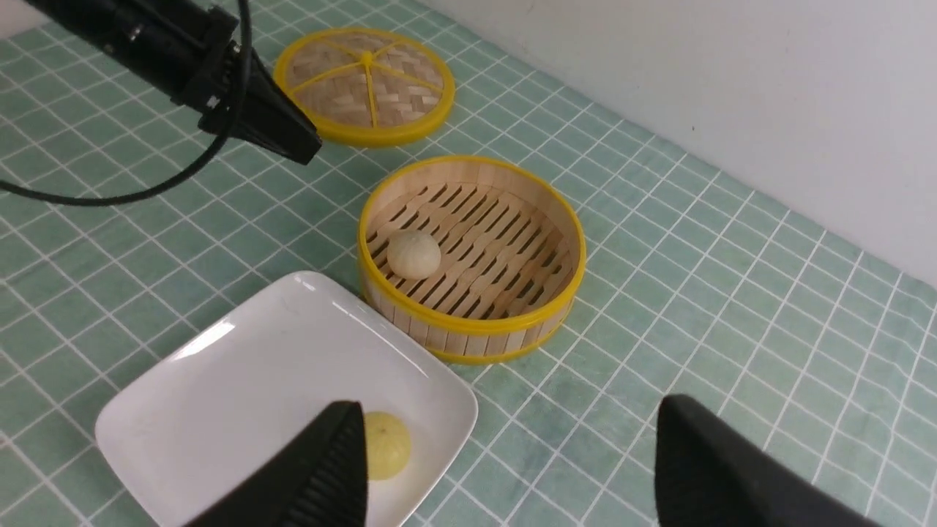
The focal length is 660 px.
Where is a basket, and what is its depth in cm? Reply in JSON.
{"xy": [483, 312], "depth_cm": 63.3}
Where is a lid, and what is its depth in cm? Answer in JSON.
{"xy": [366, 79], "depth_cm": 82.6}
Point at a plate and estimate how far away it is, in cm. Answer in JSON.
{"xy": [304, 350], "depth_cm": 60.7}
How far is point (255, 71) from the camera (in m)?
0.432
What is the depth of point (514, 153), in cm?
82.1
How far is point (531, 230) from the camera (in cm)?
71.0
